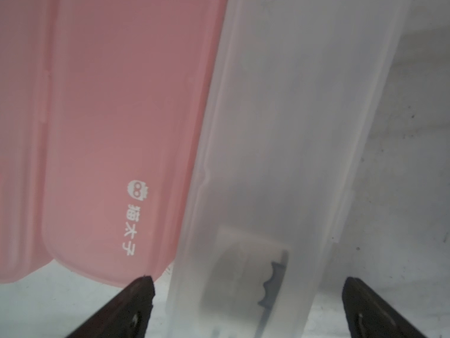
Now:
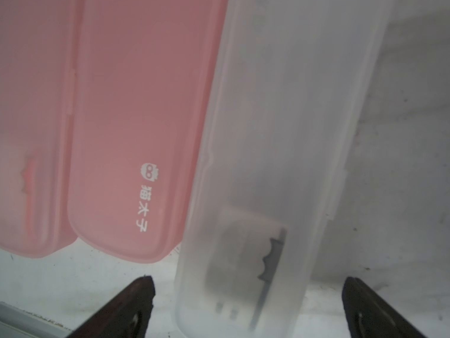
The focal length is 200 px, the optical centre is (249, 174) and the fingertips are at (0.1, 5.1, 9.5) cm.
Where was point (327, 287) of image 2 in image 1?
[327, 308]
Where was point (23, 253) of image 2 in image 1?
out of view
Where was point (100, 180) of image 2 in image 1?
[80, 199]
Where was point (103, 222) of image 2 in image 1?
[83, 244]
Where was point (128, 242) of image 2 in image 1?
[113, 266]
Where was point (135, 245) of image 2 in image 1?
[121, 269]
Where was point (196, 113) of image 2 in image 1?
[191, 126]
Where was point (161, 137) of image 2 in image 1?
[151, 152]
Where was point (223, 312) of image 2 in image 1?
out of view
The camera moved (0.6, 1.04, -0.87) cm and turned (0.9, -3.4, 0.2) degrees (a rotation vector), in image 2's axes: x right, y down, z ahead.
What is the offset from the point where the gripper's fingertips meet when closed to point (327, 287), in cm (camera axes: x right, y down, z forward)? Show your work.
In image 1: (327, 308)
Lens distortion: small
With the camera's turn undone = (327, 308) rotated by (-0.9, 3.4, -0.2) degrees = (342, 316)
Parallax in y = 316 - 287 = 29 px
Pixels from centre = 316 - 174 = 142 px
Depth = (focal length * move down - pixels from centre * move ahead) / parallax = (200 * 1.04 - 142 * (-0.87)) / 29 = (208 - (-123.54)) / 29 = 331.54 / 29 = 11.4 cm
Right of the camera ≈ 4.5 cm
Down from the camera ≈ 6.0 cm
Offset = (right, down, depth) - fingertips = (4.5, 6.0, 11.4) - (0.1, 5.1, 9.5) = (4.4, 0.9, 1.9) cm
Between the fingers? maybe
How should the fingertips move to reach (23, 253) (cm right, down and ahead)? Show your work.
In image 1: out of view, so can't triangulate
Estimated depth ≈ 13.3 cm
Right of the camera ≈ -15.1 cm
Down from the camera ≈ 4.9 cm
Offset = (right, down, depth) - fingertips = (-15.1, 4.9, 13.3) - (0.1, 5.1, 9.5) = (-15.2, -0.2, 3.8) cm
Between the fingers? no
